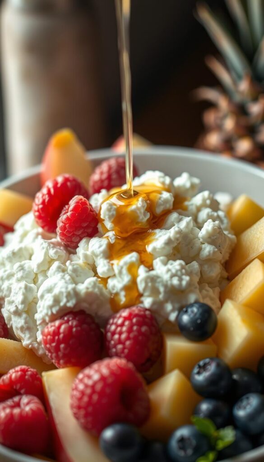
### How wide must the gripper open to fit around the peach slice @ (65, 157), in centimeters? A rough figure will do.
2

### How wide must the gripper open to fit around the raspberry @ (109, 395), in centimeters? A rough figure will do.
2

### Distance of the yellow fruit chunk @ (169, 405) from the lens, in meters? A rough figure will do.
0.27

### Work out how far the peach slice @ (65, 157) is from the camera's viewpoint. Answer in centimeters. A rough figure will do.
37

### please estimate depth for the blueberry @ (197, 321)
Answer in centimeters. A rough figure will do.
28

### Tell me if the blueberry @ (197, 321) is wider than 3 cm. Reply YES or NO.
NO

